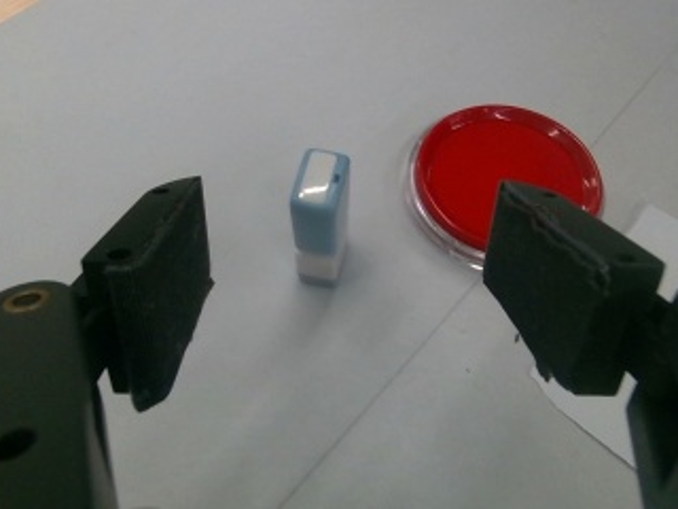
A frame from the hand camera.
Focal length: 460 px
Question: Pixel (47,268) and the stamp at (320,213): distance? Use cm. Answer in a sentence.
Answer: It comes to 12.7 centimetres.

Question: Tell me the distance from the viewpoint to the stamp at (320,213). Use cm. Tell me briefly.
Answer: Somewhere near 13.5 centimetres.

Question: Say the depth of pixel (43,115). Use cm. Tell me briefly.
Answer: Depth: 22.1 centimetres.

